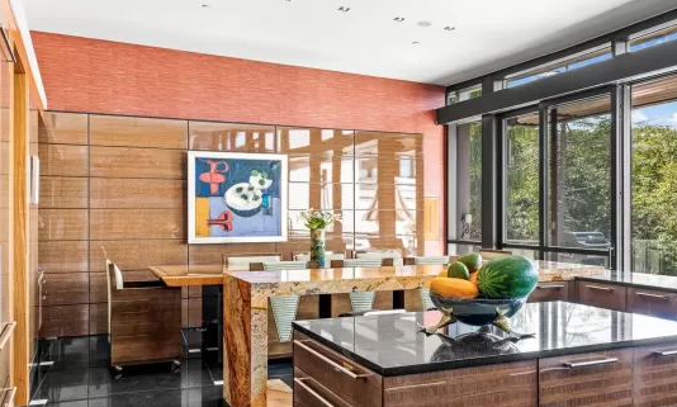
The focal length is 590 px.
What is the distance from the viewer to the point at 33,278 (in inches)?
208

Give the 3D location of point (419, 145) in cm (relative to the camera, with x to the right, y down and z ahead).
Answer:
(119, -85, 869)

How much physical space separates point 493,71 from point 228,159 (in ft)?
12.5

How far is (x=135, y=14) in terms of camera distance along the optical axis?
623cm

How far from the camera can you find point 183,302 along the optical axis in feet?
23.6

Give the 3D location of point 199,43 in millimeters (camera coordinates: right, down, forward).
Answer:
(-1656, -1915, 7264)

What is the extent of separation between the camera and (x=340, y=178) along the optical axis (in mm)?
8141

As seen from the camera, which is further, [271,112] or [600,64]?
[271,112]

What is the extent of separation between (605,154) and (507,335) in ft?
16.2

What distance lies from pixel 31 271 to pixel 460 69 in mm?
5849

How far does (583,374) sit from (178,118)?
6.40m

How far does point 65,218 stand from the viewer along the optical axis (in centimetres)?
677

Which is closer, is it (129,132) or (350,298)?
(350,298)

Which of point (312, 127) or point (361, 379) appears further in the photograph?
point (312, 127)

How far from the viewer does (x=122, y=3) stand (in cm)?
591

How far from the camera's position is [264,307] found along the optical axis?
11.6 feet

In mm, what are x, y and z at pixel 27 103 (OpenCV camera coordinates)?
(-2168, -698, 4290)

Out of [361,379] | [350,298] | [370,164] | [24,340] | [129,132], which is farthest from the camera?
[370,164]

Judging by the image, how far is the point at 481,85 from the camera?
8535 mm

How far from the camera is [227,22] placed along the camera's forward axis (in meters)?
6.42

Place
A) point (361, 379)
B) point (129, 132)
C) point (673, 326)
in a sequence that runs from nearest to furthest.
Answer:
1. point (361, 379)
2. point (673, 326)
3. point (129, 132)

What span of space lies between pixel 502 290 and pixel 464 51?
5942 millimetres

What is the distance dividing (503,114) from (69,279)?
18.8ft
